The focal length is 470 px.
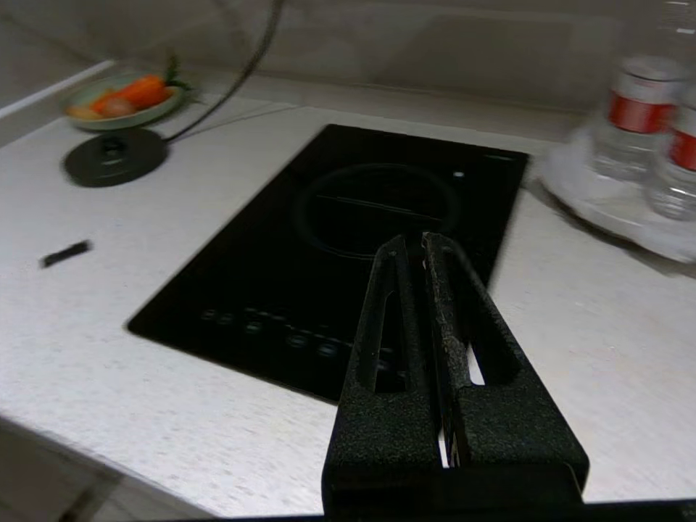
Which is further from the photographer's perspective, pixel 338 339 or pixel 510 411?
pixel 338 339

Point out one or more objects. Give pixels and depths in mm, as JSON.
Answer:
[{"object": "induction hob", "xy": [346, 247], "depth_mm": 514}]

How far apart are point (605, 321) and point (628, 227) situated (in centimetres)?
12.4

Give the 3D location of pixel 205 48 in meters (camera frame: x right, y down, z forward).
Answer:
(-0.240, -0.360, 0.806)

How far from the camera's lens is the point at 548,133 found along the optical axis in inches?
25.71

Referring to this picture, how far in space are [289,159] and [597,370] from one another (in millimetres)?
474

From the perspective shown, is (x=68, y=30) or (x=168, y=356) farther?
(x=68, y=30)

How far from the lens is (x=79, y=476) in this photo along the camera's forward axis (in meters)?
0.37

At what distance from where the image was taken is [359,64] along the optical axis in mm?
764

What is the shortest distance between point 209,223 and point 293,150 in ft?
0.61

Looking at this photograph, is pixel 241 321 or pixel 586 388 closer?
pixel 586 388

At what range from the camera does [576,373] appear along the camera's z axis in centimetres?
37.6

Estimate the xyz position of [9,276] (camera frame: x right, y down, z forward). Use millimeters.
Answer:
(-367, 17, 532)

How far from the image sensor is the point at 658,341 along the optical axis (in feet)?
1.28

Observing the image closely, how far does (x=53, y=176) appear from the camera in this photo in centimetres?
68.7

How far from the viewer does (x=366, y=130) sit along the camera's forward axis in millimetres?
711

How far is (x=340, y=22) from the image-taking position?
2.363ft

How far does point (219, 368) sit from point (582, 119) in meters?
0.58
